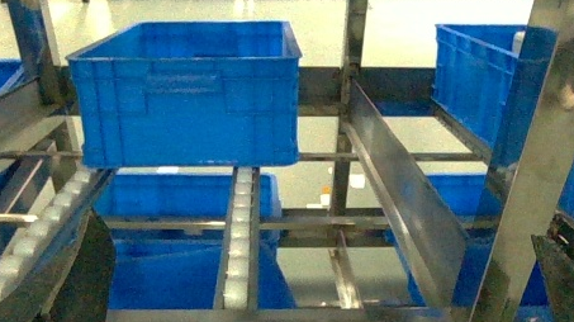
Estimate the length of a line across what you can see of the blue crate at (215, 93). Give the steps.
Physical size ~ 29.9 cm
Endpoints: (79, 96), (297, 92)
Apparent size = sqrt((297 - 79)**2 + (96 - 92)**2) = 218 px
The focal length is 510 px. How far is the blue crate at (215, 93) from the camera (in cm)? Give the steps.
Distance from the camera = focal length * physical size / apparent size = 510 * 29.9 / 218 = 69.9 cm
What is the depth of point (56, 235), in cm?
59.8
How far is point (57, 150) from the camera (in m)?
1.128
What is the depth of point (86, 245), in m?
0.091
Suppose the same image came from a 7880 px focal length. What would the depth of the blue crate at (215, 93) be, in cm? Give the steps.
Distance from the camera = focal length * physical size / apparent size = 7880 * 29.9 / 218 = 1080.8 cm
